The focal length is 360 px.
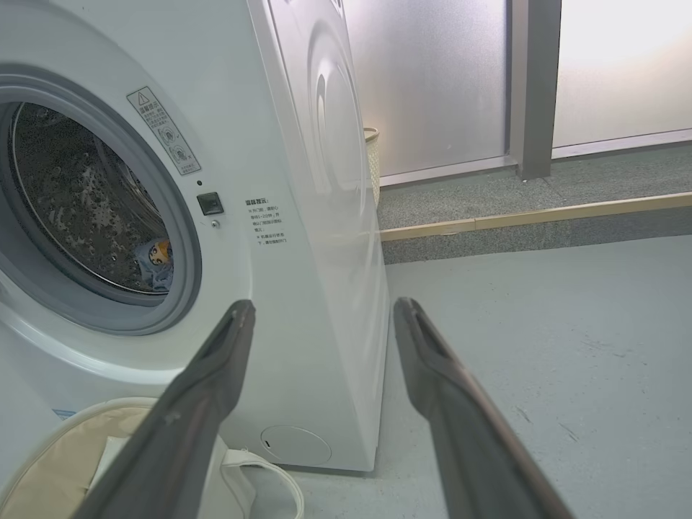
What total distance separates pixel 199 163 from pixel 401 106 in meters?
0.99

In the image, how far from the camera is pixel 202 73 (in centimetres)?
28.3

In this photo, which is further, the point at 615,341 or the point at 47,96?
the point at 615,341

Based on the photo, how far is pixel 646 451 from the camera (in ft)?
1.75

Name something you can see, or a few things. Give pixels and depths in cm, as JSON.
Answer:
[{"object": "grey post", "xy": [531, 87], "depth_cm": 101.7}, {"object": "panel", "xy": [664, 65], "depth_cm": 103.0}, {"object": "darker speckled step", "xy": [585, 179], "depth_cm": 107.6}]

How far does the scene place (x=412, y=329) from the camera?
98mm

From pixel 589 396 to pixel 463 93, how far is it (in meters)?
0.92

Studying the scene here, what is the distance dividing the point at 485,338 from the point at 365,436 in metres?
0.39

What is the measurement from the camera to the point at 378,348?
0.68 meters

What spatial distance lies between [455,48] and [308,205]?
0.99m

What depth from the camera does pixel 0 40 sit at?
0.30m

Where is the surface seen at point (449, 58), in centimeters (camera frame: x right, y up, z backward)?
(31.4, 61.5, -108.9)

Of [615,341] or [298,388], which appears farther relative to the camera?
[615,341]

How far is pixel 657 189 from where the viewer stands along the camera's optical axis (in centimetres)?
94.9

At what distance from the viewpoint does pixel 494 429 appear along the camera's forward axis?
0.07 m

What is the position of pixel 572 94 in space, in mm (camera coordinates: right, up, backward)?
(691, 504, -1103)

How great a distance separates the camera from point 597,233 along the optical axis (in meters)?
0.98

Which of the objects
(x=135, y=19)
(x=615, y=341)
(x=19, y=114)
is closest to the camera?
(x=135, y=19)
